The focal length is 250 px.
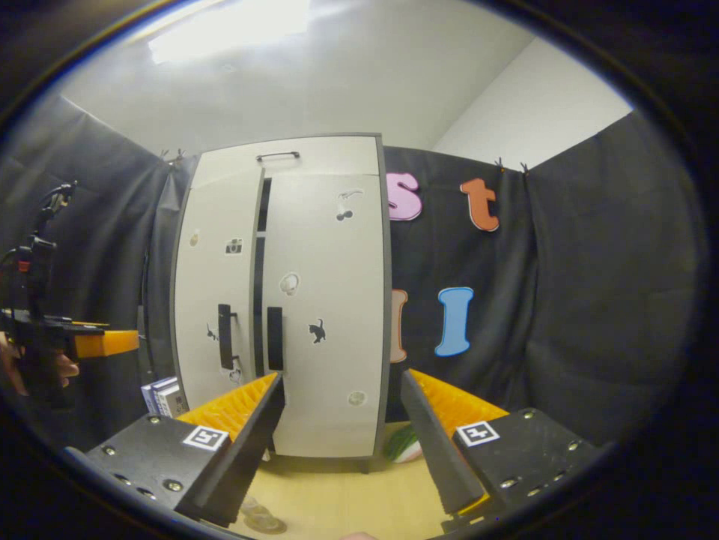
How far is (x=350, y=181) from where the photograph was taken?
540mm

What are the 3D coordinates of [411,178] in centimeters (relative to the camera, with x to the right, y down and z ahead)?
(23.6, -45.4, 97.4)

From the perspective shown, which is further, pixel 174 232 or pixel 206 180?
pixel 174 232

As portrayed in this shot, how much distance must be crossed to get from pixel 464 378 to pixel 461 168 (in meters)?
1.101

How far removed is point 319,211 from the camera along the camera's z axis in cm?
51.6

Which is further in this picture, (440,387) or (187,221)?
(187,221)

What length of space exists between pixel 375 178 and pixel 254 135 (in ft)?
8.140

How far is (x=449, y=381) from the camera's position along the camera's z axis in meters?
0.867

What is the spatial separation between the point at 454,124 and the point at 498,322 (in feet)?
7.688

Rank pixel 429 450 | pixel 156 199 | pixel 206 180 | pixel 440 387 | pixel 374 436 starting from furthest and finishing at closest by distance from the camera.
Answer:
pixel 156 199 → pixel 206 180 → pixel 374 436 → pixel 440 387 → pixel 429 450

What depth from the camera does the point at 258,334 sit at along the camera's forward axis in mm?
452

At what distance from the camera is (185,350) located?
0.433 m

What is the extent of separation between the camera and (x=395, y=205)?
0.939 m

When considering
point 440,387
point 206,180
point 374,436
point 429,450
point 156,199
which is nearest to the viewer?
point 429,450

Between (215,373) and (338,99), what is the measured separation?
252.2cm

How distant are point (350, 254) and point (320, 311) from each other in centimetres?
14.5

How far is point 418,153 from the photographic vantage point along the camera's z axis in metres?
1.021

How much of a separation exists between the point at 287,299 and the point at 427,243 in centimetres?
64.7

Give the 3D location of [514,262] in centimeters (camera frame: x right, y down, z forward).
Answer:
(70.3, -4.5, 92.5)

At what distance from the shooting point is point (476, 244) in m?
0.945

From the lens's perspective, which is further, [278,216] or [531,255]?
[531,255]

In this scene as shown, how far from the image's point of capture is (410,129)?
88.66 inches

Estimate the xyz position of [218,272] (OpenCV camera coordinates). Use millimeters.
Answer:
(-304, 5, 455)
